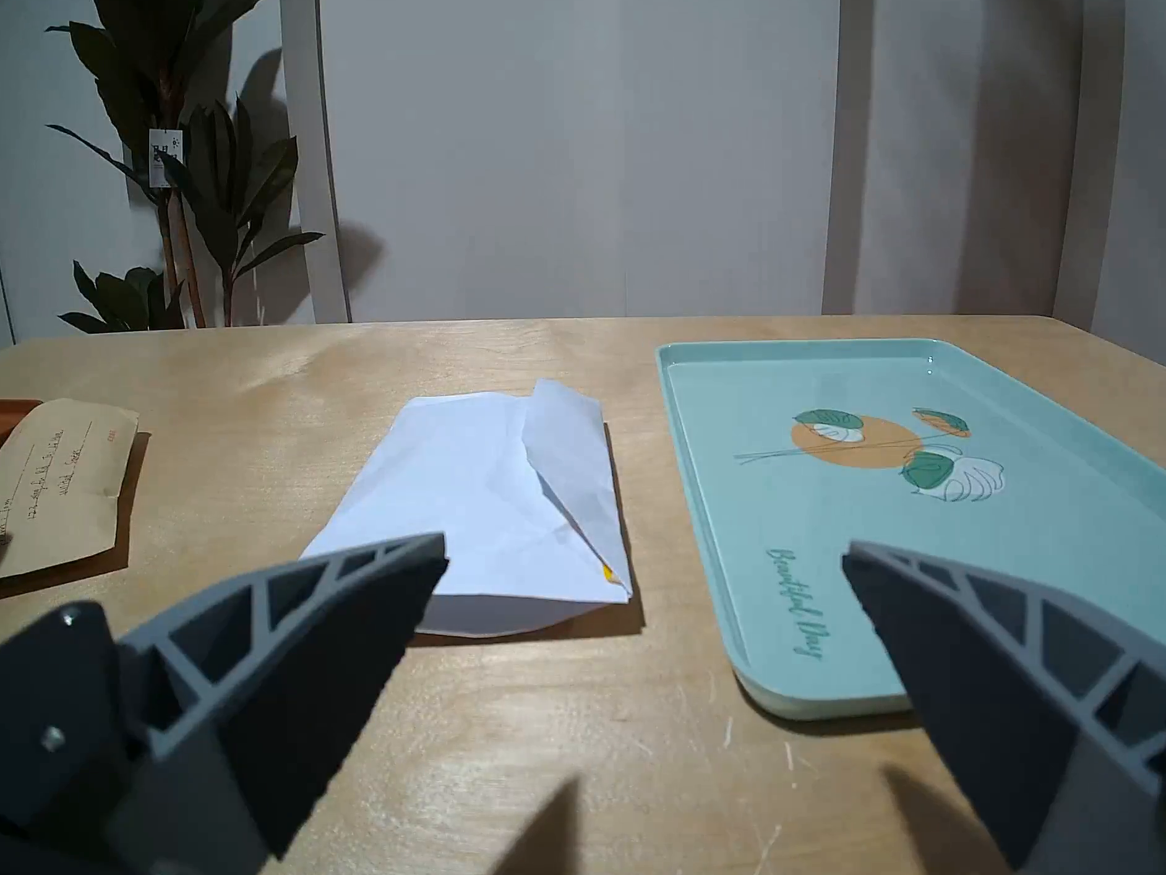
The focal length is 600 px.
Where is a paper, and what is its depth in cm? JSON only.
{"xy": [507, 473], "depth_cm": 24.7}
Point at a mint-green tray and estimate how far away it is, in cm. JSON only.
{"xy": [930, 451], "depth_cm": 32.3}
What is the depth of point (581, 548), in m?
0.21
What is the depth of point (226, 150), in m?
1.26
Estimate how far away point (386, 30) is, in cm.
144.1
